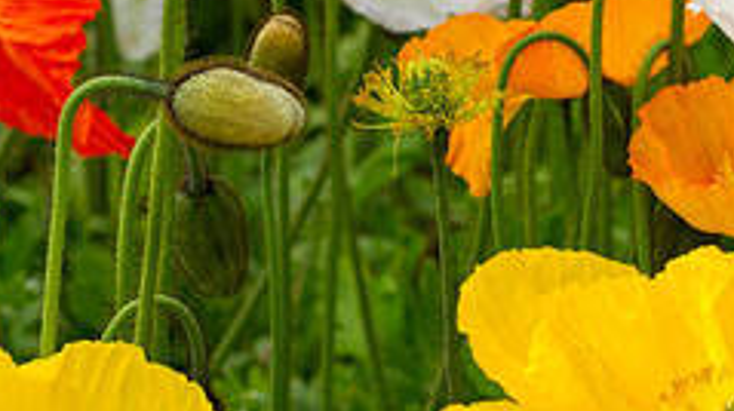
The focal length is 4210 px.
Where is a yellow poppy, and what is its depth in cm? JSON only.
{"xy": [701, 391], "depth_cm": 65.0}
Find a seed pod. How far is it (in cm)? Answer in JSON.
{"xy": [234, 105], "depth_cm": 69.4}
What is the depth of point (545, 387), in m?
0.638
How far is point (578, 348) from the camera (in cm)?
64.1
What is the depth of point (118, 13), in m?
1.105
